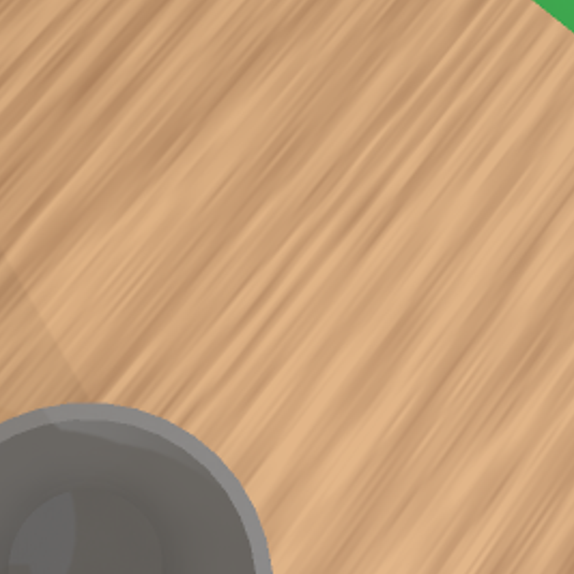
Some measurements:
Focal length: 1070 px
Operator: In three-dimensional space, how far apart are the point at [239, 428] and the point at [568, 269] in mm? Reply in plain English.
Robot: About 110 mm, straight-line.
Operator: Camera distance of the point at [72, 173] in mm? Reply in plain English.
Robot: 301 mm, roughly.
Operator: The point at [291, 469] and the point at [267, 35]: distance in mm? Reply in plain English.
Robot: Just about 128 mm.
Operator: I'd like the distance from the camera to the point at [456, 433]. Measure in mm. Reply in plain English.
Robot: The depth is 306 mm.
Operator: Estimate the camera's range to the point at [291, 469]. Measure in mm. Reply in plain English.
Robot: It's 295 mm away.
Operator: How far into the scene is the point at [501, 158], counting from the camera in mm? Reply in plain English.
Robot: Estimated at 326 mm.
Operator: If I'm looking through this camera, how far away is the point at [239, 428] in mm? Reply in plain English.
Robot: About 295 mm.
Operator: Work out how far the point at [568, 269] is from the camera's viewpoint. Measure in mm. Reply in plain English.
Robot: It's 323 mm away.
